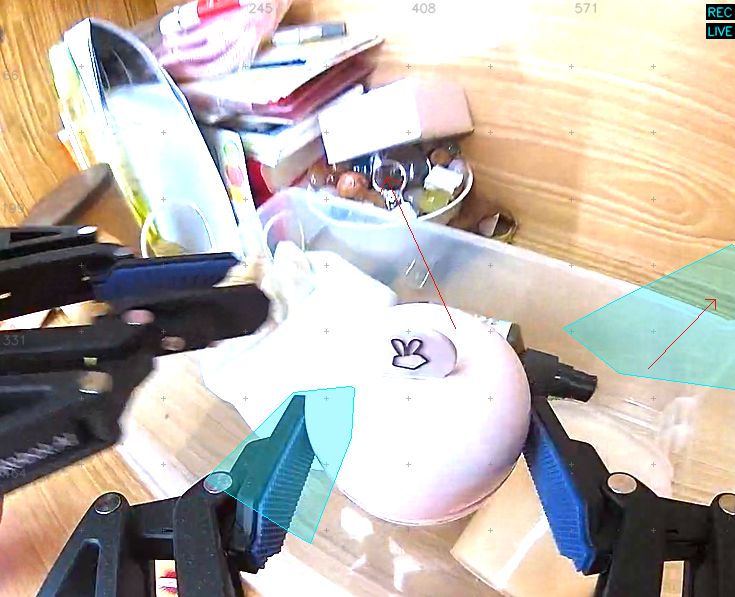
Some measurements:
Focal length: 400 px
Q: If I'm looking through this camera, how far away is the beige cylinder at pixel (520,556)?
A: Depth: 0.098 metres.
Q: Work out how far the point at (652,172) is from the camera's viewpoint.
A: Maybe 0.196 metres.
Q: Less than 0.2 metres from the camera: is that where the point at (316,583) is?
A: yes
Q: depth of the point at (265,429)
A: Approximately 0.169 metres.
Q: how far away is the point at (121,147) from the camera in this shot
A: About 0.294 metres.
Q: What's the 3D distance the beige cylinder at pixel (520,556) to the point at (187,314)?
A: About 0.127 metres.
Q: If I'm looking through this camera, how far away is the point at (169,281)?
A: The point at (169,281) sits about 0.133 metres away.
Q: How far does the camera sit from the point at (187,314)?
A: Somewhere near 0.113 metres.
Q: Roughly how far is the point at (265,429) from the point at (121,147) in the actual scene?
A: Approximately 0.292 metres.
